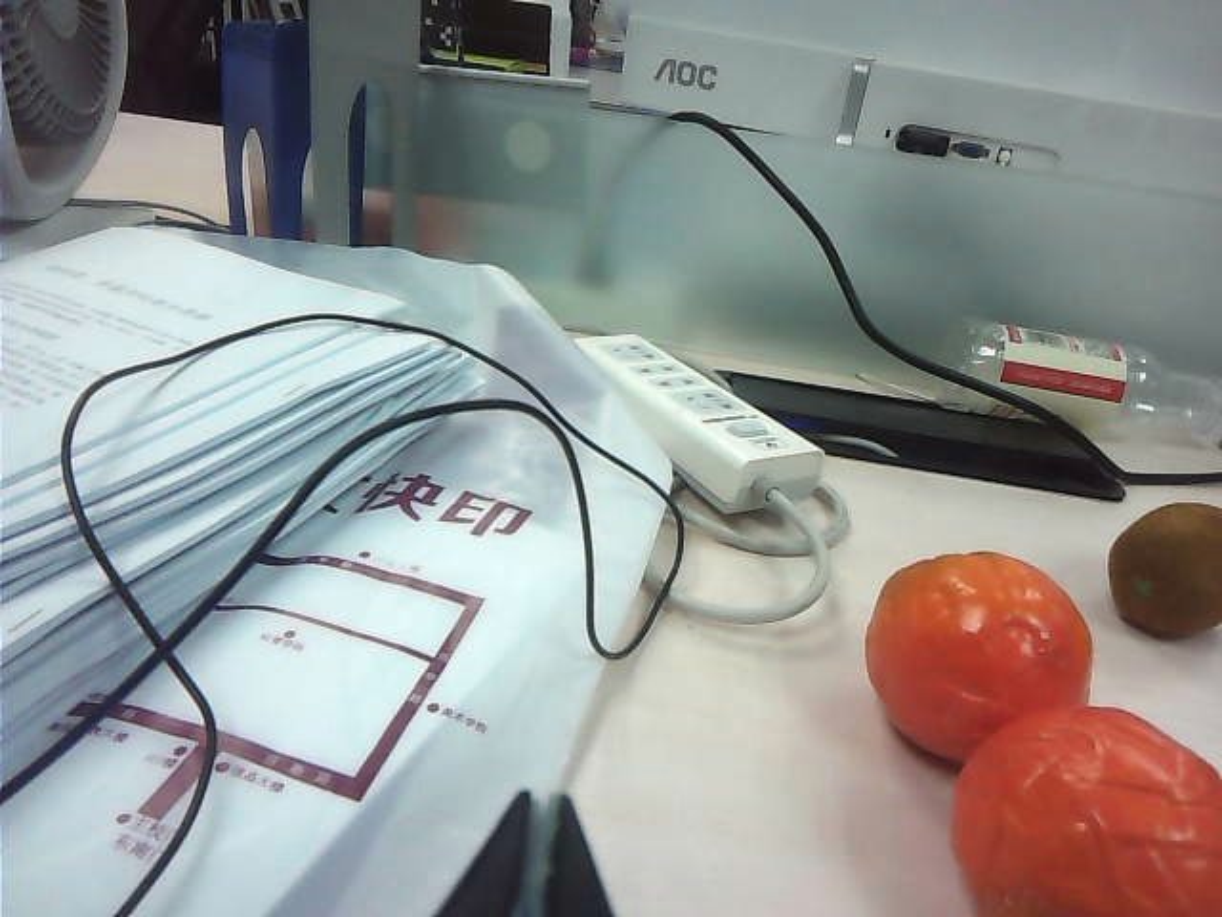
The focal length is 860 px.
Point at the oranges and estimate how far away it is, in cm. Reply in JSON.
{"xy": [980, 652], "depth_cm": 29.3}
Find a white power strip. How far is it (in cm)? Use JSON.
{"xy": [697, 421], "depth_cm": 46.7}
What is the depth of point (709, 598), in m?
0.398
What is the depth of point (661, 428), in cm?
48.3
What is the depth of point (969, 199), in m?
0.603
